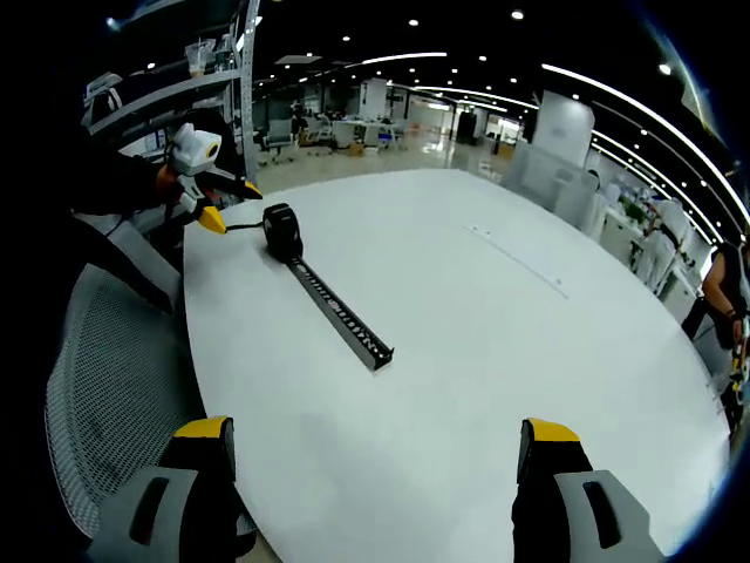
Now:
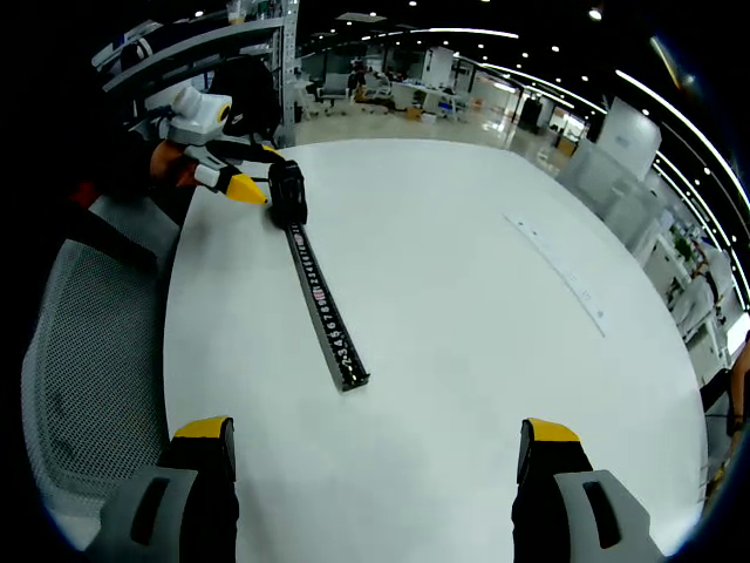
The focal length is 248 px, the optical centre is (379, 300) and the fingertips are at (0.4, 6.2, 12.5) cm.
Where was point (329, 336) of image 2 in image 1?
[352, 331]
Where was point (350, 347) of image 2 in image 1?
[372, 336]
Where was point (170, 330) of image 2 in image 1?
[197, 353]
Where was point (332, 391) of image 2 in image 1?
[362, 372]
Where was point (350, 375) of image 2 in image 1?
[378, 355]
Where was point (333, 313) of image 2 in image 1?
[350, 315]
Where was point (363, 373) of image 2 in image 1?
[388, 350]
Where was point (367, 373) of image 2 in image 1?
[390, 350]
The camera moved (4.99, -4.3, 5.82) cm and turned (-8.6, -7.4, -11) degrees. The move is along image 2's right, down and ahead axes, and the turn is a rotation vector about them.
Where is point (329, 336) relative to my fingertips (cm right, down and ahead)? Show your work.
Same point in image 1: (352, 331)
Lens distortion: small
Without the rotation = (352, 331) rotated by (8.6, 7.4, 11) degrees = (382, 291)
Shift in x = 382 − 329 = 53 px
Pixels from centre = 382 − 379 = 3 px
Depth = (focal length × move right − pixels from centre × move ahead) ÷ shift = (248 × 4.99 − 3 × 5.82) ÷ 53 = (1237.52 − 17.46) ÷ 53 = 1220.06 ÷ 53 = 23.0 cm
Right of the camera = (x − centre x) × depth ÷ focal length = (329 − 379) × 23.0 ÷ 248 = -4.6 cm
Down from the camera = (y − centre y) × depth ÷ focal length = (336 − 300) × 23.0 ÷ 248 = 3.3 cm
Offset = (right, down, depth) − fingertips = (-4.6, 3.3, 23.0) − (0.4, 6.2, 12.5) = (-5.0, -2.9, 10.5) cm
Between the fingers? no
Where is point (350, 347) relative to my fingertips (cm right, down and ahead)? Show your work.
Same point in image 1: (372, 336)
Lens distortion: small
Without the rotation = (372, 336) rotated by (8.6, 7.4, 11) degrees = (401, 300)
Shift in x = 401 − 350 = 51 px
Pixels from centre = 401 − 379 = 22 px
Depth = (focal length × move right − pixels from centre × move ahead) ÷ shift = (248 × 4.99 − 22 × 5.82) ÷ 51 = (1237.52 − 128.04) ÷ 51 = 1109.48 ÷ 51 = 21.8 cm
Right of the camera ≈ -2.5 cm
Down from the camera ≈ 4.3 cm
Offset = (right, down, depth) − fingertips = (-2.5, 4.3, 21.8) − (0.4, 6.2, 12.5) = (-2.9, -1.9, 9.3) cm
Between the fingers? no
